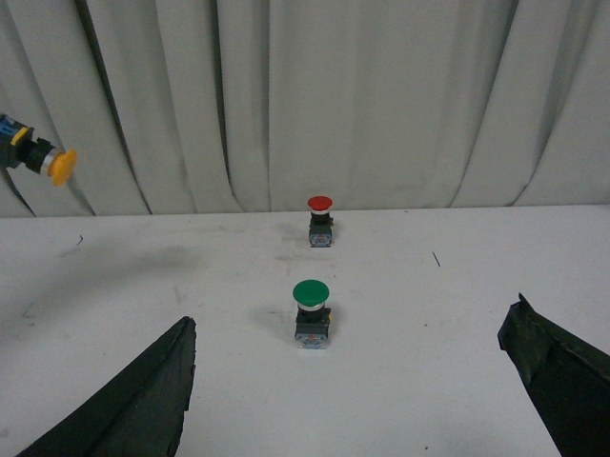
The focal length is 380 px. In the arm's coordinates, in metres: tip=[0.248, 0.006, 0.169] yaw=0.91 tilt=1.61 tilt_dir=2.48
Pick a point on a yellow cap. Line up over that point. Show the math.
Yellow cap: pixel (62, 166)
Spot straight below the gripper: below the image
Offset right in the image ≈ -0.235 m
Offset up in the image ≈ 0.255 m
Image right, in the arm's axes = (cos(yaw), sin(yaw)) = (cos(0.91), sin(0.91)) = (0.614, 0.790)
Image up, in the arm's axes = (-sin(yaw), cos(yaw)) = (-0.790, 0.614)
Move = offset right × image right + offset up × image up = -0.235 × (0.614, 0.790) + 0.255 × (-0.790, 0.614) = (-0.346, -0.029) m
Goal = tip + move = (0.248, 0.006) + (-0.346, -0.029) = (-0.098, -0.023) m
Length of the move = √((-0.346)² + (-0.029)²) = 0.347 m
Lined up to begin with (within 0.02 m)? 0.347 ≥ 0.02, so no
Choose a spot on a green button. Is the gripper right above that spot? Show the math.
Green button: pixel (310, 292)
Spot straight below the gripper: below the image
Offset right in the image ≈ -0.010 m
Offset up in the image ≈ 0.243 m
Image right, in the arm's axes = (cos(yaw), sin(yaw)) = (cos(0.91), sin(0.91)) = (0.614, 0.790)
Image up, in the arm's axes = (-sin(yaw), cos(yaw)) = (-0.790, 0.614)
Move = offset right × image right + offset up × image up = -0.010 × (0.614, 0.790) + 0.243 × (-0.790, 0.614) = (-0.198, 0.141) m
Goal = tip + move = (0.248, 0.006) + (-0.198, 0.141) = (0.050, 0.147) m
Length of the move = √((-0.198)² + 0.141²) = 0.243 m
Lined up (within 0.02 m)? 0.243 ≥ 0.02, so no
